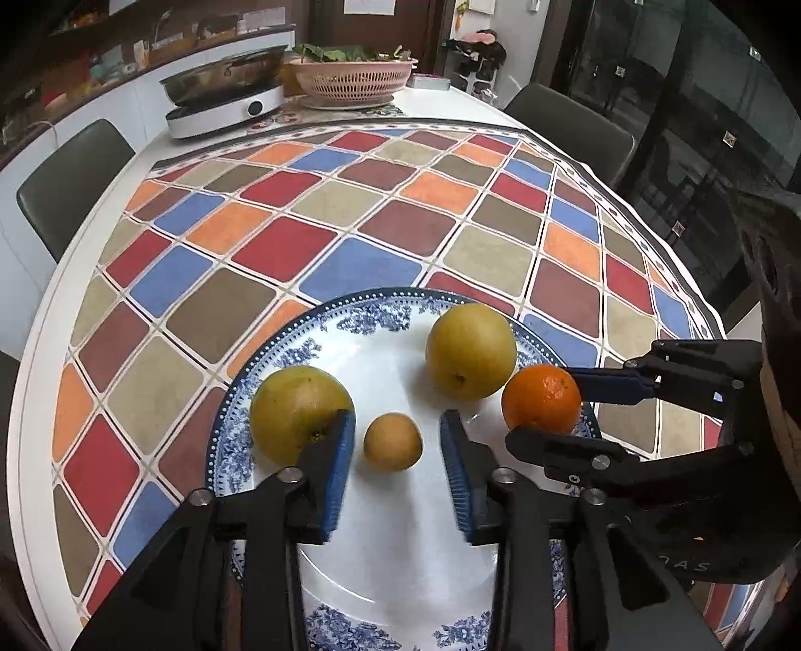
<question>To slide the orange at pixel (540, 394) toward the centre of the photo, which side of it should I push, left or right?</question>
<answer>right</answer>
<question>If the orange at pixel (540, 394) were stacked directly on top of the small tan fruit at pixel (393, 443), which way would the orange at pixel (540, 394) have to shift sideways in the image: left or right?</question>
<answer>left</answer>
